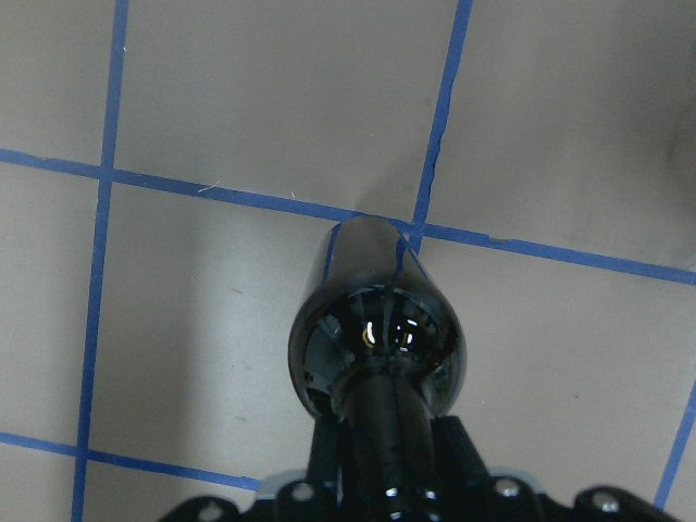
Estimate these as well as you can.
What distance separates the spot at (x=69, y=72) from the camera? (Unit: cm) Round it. 37 cm
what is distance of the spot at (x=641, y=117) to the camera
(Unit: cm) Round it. 36 cm
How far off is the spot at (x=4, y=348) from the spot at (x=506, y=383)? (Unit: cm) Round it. 41 cm
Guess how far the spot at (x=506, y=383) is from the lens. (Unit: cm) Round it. 40 cm
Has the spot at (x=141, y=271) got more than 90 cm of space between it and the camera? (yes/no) no
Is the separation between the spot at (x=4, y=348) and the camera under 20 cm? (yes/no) no
